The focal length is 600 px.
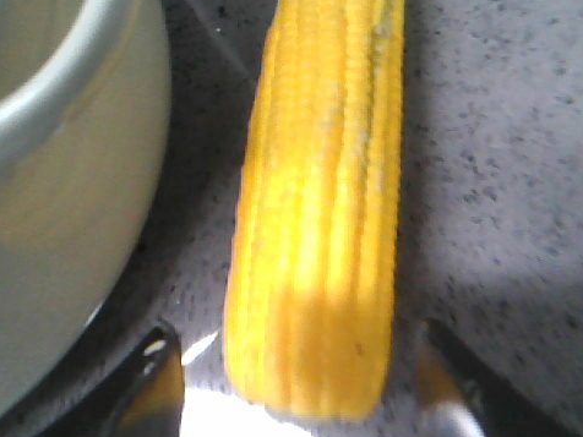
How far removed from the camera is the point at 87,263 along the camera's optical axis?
0.174 metres

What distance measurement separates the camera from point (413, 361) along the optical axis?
0.195 m

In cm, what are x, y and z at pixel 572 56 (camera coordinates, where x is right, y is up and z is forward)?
(9.5, 5.5, 20.3)

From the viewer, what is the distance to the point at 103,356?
0.711ft

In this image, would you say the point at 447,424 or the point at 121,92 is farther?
the point at 121,92

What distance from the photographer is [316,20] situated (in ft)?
0.577

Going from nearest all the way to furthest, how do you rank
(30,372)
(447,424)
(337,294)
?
(447,424) → (337,294) → (30,372)

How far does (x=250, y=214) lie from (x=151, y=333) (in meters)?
0.066

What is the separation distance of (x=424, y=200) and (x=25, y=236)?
4.90 inches

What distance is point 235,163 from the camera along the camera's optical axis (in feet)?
0.724

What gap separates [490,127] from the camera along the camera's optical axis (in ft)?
0.669

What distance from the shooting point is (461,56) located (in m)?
0.211

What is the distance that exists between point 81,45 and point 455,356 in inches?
3.17

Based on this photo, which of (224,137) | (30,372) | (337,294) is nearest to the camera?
(337,294)

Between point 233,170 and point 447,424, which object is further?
point 233,170

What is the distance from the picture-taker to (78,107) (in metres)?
0.107

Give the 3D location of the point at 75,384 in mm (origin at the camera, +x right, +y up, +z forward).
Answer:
(-77, -59, 217)

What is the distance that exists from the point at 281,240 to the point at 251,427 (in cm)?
7.5

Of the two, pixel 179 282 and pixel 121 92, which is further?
pixel 179 282

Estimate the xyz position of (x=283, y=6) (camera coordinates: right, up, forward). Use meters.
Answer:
(-0.002, 0.066, 0.185)

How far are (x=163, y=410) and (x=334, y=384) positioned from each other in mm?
65

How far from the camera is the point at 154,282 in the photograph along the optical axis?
0.716ft

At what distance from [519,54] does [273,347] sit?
13.3cm
